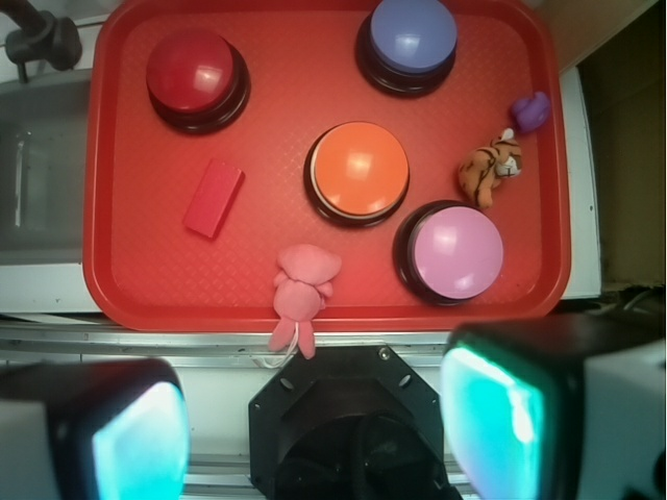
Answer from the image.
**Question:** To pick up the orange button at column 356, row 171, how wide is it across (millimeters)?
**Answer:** Approximately 78 millimeters.

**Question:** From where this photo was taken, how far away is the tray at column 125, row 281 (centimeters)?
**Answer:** Estimated at 28.4 centimeters.

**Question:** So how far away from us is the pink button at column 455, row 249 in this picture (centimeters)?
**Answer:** Its depth is about 25.7 centimeters.

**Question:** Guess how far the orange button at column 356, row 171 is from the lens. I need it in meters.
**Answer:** The depth is 0.257 meters.

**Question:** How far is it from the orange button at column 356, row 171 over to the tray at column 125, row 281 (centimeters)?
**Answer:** Just about 21.1 centimeters.

